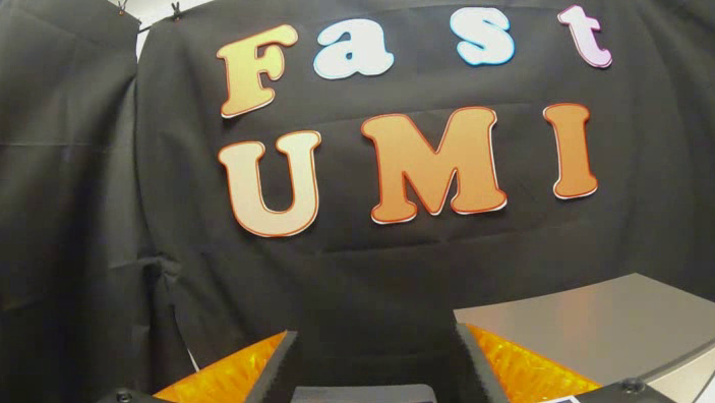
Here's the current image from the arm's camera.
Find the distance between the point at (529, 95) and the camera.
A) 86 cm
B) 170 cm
A
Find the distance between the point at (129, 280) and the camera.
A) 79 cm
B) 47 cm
A
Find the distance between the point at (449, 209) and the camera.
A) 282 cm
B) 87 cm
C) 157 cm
B
